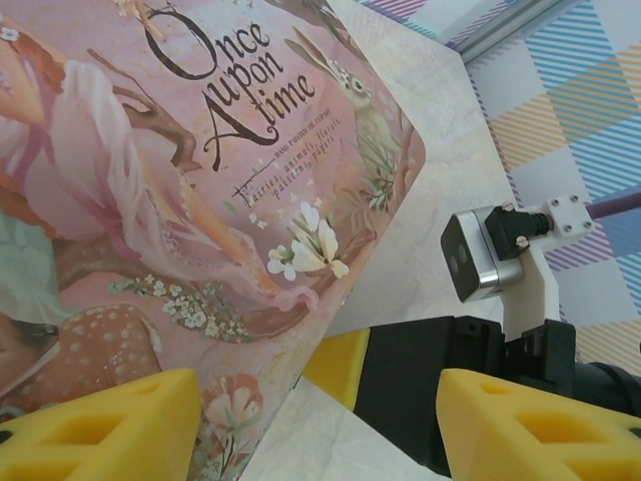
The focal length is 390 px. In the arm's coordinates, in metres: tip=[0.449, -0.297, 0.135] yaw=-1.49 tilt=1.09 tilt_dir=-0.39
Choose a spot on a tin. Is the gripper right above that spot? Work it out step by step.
Tin: at (201, 210)
Where the gripper would land: (245, 399)
Error right in the image ≈ -0.023 m
Error up in the image ≈ 0.053 m
Image right, in the arm's axes = (cos(yaw), sin(yaw)) = (cos(-1.49), sin(-1.49)) = (0.081, -0.997)
Image up, in the arm's axes = (-sin(yaw), cos(yaw)) = (0.997, 0.081)
Move = error right × image right + error up × image up = -0.023 × (0.081, -0.997) + 0.053 × (0.997, 0.081) = (0.051, 0.027) m
Goal = tip + move = (0.449, -0.297) + (0.051, 0.027) = (0.500, -0.270) m
Length of the move = √(0.051² + 0.027²) = 0.058 m
Lined up (within 0.02 m)? 0.058 ≥ 0.02, so no
